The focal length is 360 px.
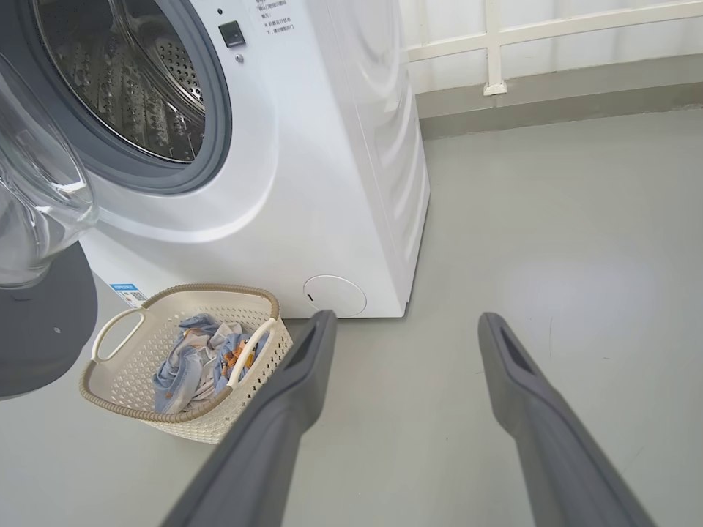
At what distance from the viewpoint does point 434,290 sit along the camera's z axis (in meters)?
0.624

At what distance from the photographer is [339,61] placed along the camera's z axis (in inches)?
14.56

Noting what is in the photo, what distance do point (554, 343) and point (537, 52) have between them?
951mm

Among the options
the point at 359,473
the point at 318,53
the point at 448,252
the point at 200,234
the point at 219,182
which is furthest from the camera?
the point at 448,252

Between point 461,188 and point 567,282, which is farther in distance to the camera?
point 461,188

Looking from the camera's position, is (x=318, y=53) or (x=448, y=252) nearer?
(x=318, y=53)

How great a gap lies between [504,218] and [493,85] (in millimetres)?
521

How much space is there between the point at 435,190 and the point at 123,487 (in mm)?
791

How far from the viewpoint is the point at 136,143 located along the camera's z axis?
1.920ft

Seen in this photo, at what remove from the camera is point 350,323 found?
2.067 feet

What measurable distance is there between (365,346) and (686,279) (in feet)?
1.630

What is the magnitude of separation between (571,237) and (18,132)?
2.477 ft

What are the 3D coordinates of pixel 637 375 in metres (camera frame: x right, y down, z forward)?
(0.354, 0.140, 0.407)

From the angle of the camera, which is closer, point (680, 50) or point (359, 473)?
point (359, 473)

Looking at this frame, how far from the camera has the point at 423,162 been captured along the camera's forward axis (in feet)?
2.440

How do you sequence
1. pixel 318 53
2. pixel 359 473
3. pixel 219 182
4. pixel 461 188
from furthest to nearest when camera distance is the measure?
1. pixel 461 188
2. pixel 219 182
3. pixel 359 473
4. pixel 318 53

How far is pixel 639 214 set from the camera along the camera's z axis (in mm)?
599

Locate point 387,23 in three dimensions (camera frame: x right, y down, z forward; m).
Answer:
(0.052, -0.351, 0.521)

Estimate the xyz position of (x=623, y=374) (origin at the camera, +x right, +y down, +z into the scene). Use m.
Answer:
(0.340, 0.140, 0.414)

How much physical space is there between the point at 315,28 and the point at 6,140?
0.303 m

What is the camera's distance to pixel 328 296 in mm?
580

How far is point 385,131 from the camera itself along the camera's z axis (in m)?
0.510

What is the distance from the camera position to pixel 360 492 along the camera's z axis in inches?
16.67
